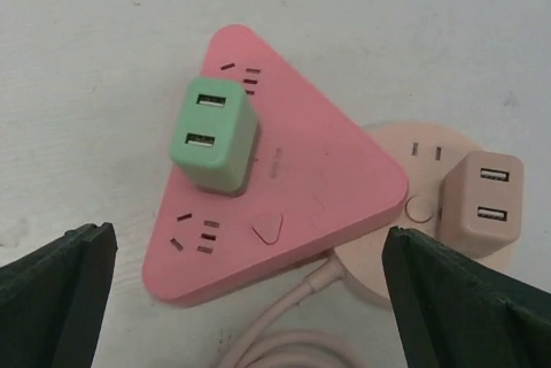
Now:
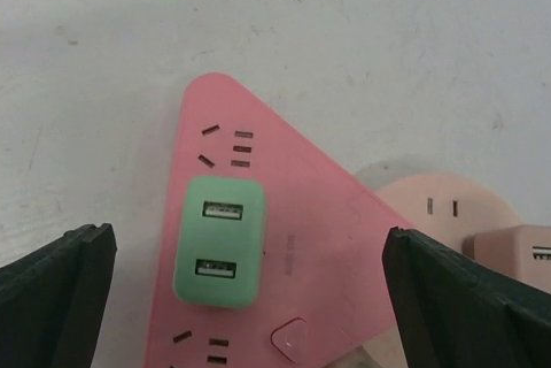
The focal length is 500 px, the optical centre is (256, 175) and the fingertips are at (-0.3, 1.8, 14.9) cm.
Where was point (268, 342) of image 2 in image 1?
[249, 226]
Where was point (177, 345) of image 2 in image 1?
[179, 223]
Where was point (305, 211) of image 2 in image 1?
[294, 131]
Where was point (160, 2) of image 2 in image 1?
out of view
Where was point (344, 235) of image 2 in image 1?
[323, 151]
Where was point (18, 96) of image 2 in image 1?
[91, 39]
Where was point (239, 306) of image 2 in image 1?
[228, 188]
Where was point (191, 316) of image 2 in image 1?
[192, 203]
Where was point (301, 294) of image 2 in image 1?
[281, 193]
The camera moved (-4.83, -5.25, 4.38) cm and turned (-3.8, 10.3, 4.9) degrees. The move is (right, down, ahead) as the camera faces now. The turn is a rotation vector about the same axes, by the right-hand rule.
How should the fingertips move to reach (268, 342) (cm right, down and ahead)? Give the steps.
In image 1: (249, 226)
Lens distortion: small
Corrected for the turn = (249, 226) rotated by (3.8, -10.3, -4.9) degrees = (161, 198)
Disparity in y = 198 - 342 = -144 px
Pixels from centre = 198 - 175 = 23 px
Depth = (focal length * move down - pixels from centre * move ahead) / disparity = (500 * (-5.25) - 23 * 4.38) / (-144) = (-2625 - 100.74) / (-144) = -2725.74 / (-144) = 18.9 cm
Right of the camera = (x - centre x) * depth / focal length = (268 - 256) * 18.9 / 500 = 0.5 cm
Down from the camera = (y - centre y) * depth / focal length = (342 - 175) * 18.9 / 500 = 6.3 cm
Offset = (right, down, depth) - fingertips = (0.5, 6.3, 18.9) - (-0.3, 1.8, 14.9) = (0.8, 4.5, 4.0) cm
If I closed now, would that point be between the fingertips? no
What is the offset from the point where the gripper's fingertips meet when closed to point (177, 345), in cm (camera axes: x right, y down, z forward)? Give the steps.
In image 1: (179, 223)
Lens distortion: small
Corrected for the turn = (179, 223) rotated by (3.8, -10.3, -4.9) degrees = (87, 202)
Disparity in y = 202 - 345 = -143 px
Pixels from centre = 202 - 175 = 27 px
Depth = (focal length * move down - pixels from centre * move ahead) / disparity = (500 * (-5.25) - 27 * 4.38) / (-143) = (-2625 - 118.26) / (-143) = -2743.26 / (-143) = 19.2 cm
Right of the camera = (x - centre x) * depth / focal length = (177 - 256) * 19.2 / 500 = -3.0 cm
Down from the camera = (y - centre y) * depth / focal length = (345 - 175) * 19.2 / 500 = 6.5 cm
Offset = (right, down, depth) - fingertips = (-3.0, 6.5, 19.2) - (-0.3, 1.8, 14.9) = (-2.7, 4.7, 4.3) cm
If I closed now, would that point be between the fingertips? no
